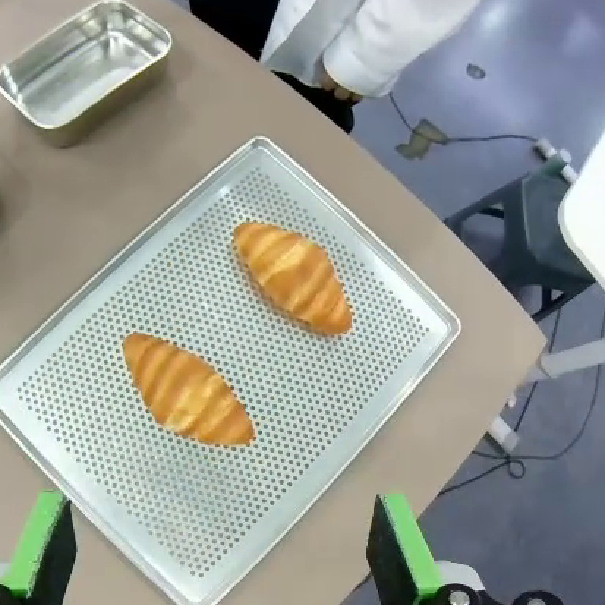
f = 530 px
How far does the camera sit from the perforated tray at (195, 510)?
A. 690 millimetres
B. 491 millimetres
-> B
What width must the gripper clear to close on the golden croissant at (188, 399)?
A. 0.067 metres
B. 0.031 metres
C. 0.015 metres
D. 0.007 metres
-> A
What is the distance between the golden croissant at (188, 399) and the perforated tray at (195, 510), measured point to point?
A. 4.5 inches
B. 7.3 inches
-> A
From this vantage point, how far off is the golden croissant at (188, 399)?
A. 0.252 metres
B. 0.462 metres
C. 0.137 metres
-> B
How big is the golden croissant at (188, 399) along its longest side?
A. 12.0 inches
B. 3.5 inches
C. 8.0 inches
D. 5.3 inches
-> D
